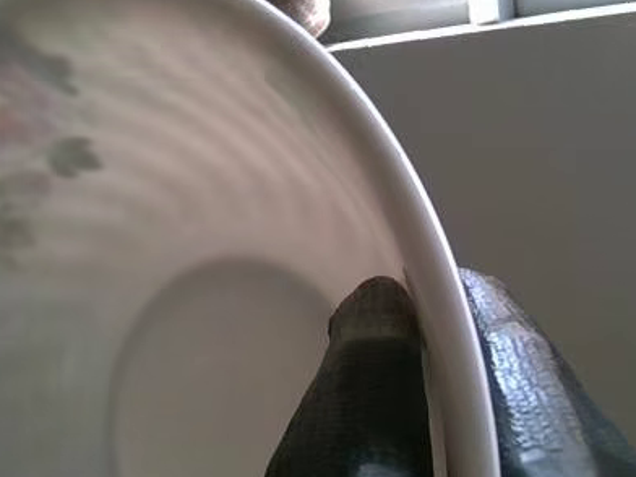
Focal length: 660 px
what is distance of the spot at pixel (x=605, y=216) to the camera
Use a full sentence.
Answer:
The spot at pixel (x=605, y=216) is at a depth of 361mm.
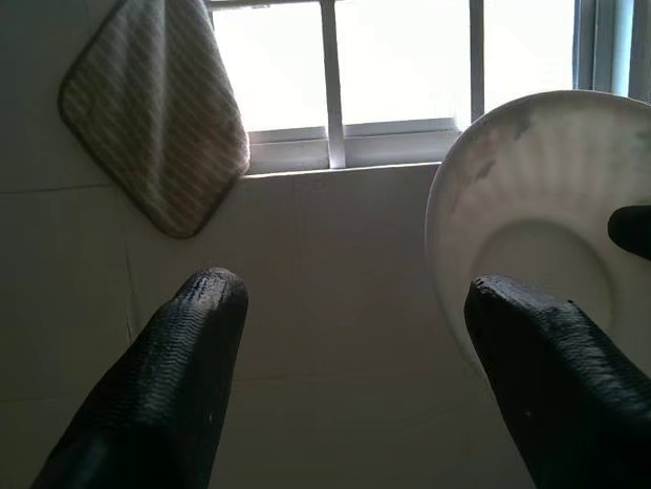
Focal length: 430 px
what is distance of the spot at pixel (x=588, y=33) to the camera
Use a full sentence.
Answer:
The spot at pixel (x=588, y=33) is at a depth of 524mm.
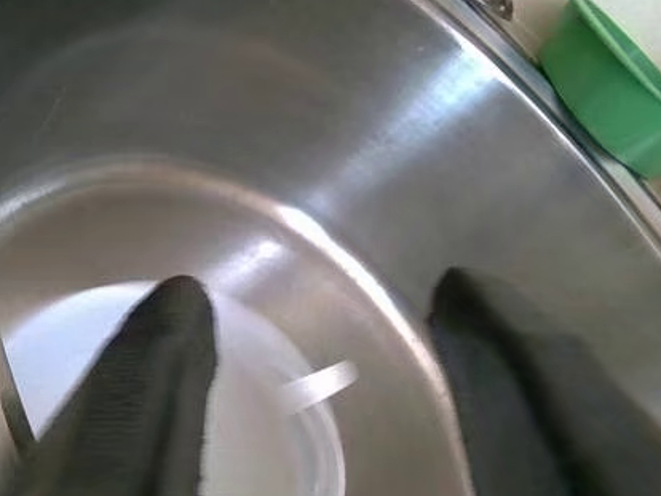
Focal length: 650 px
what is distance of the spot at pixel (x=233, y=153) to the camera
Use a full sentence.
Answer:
The spot at pixel (x=233, y=153) is at a depth of 348mm.
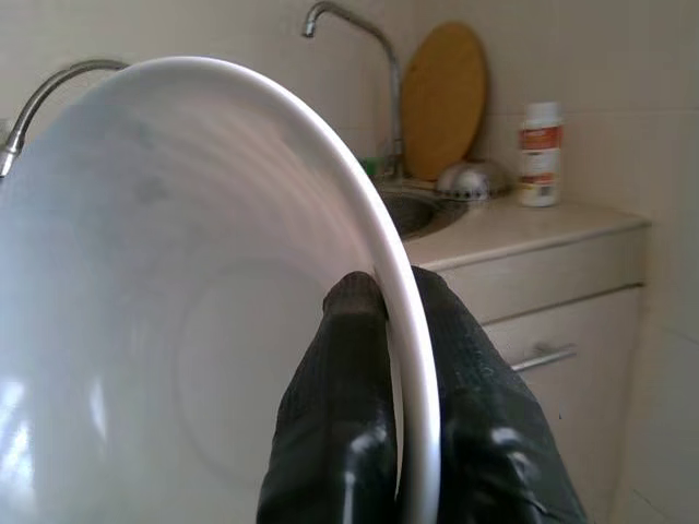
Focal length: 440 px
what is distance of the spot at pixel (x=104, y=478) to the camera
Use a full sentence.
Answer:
The spot at pixel (x=104, y=478) is at a depth of 130mm.
